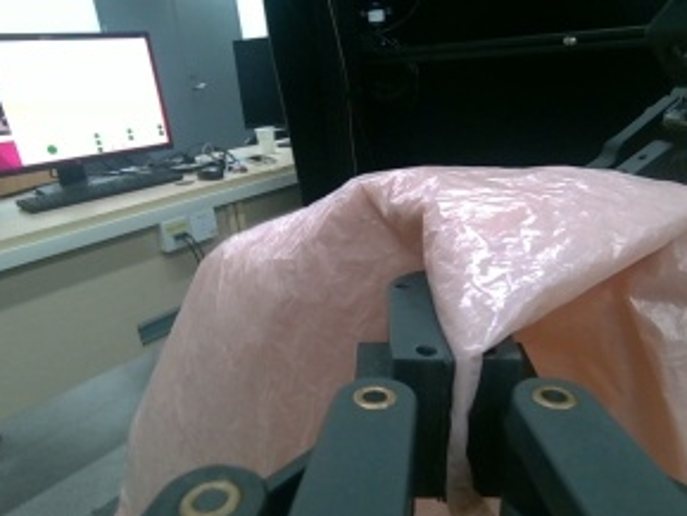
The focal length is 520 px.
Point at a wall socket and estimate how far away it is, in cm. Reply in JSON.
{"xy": [196, 224], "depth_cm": 145.3}
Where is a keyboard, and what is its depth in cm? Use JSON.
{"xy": [96, 189], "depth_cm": 146.6}
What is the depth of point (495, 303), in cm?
8.9
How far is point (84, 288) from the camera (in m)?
1.270
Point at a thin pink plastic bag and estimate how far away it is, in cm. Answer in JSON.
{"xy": [600, 262], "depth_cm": 9.5}
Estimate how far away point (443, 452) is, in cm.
8.4
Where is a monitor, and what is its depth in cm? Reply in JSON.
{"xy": [41, 101], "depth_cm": 141.1}
